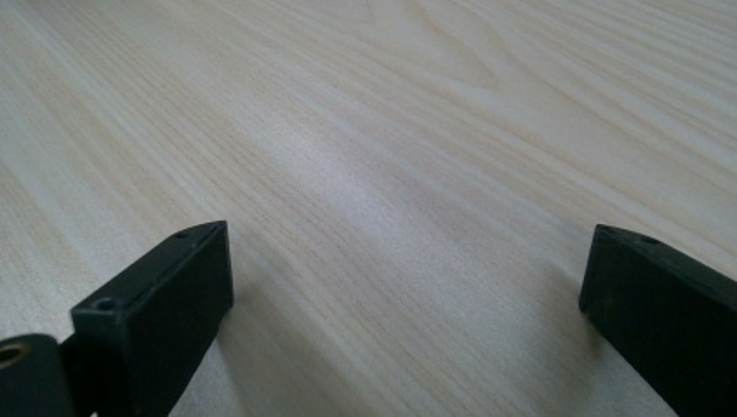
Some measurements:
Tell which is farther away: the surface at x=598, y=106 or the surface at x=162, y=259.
The surface at x=598, y=106 is more distant.
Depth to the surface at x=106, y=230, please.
Close to 0.108 m.
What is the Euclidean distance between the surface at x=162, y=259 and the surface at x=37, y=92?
About 0.120 m.
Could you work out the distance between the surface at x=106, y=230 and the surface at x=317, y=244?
0.061 m
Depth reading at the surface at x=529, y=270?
Estimated at 0.102 m.
